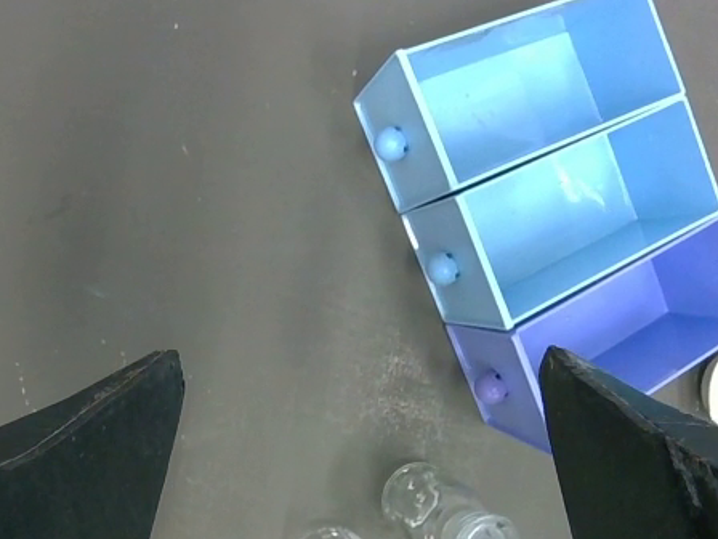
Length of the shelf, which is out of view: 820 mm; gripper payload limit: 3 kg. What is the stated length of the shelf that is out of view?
820 mm

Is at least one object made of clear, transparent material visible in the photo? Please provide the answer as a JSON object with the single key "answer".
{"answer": "yes"}

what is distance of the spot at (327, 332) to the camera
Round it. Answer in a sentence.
The spot at (327, 332) appears at a camera distance of 0.37 metres.

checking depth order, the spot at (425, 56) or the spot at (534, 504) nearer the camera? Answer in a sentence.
Between the spot at (425, 56) and the spot at (534, 504), the one closer to the camera is the spot at (425, 56).

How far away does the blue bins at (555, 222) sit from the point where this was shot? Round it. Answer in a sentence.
The blue bins at (555, 222) lies at roughly 0.42 metres from the camera.

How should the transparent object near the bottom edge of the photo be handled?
Grip it gently and avoid knocking it.

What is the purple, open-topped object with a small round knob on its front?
It is a small drawer.

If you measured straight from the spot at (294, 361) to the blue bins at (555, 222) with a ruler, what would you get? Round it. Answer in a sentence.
The actual distance between the spot at (294, 361) and the blue bins at (555, 222) is close to 0.20 metres.

